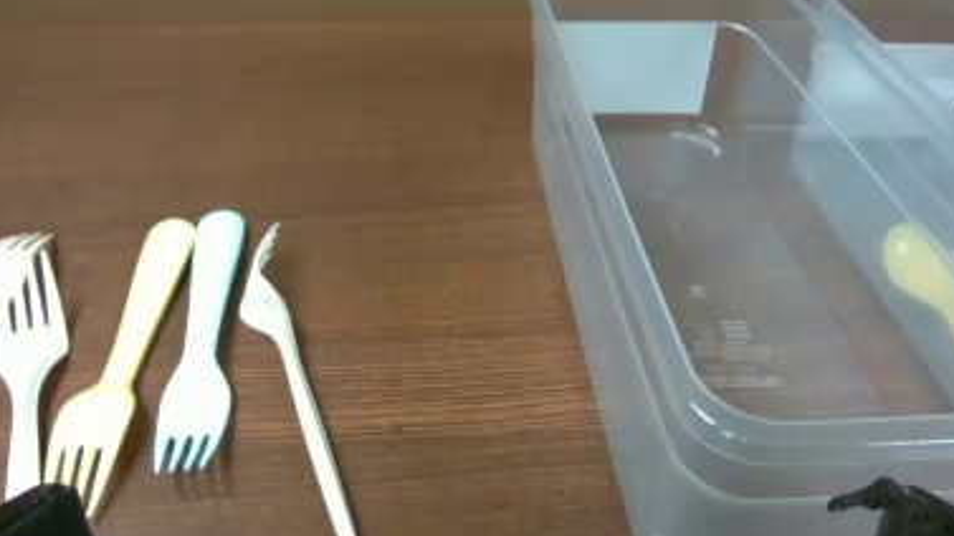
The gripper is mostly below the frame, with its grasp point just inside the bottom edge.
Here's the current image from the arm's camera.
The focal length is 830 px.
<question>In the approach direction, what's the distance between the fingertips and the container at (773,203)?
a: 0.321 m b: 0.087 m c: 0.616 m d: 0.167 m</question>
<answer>a</answer>
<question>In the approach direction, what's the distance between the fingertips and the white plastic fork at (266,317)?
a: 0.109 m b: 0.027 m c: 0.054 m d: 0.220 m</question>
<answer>d</answer>
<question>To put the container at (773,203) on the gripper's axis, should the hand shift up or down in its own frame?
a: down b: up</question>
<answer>a</answer>
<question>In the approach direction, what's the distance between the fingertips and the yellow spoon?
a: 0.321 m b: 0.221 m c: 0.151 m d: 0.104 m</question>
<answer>b</answer>
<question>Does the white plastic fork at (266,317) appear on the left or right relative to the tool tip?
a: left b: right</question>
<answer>a</answer>
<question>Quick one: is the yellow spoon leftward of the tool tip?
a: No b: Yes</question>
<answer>a</answer>
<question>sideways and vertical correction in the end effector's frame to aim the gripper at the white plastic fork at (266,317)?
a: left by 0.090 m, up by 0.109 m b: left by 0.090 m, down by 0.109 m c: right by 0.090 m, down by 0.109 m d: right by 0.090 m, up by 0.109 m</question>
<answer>b</answer>
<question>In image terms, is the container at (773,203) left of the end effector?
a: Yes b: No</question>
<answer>b</answer>
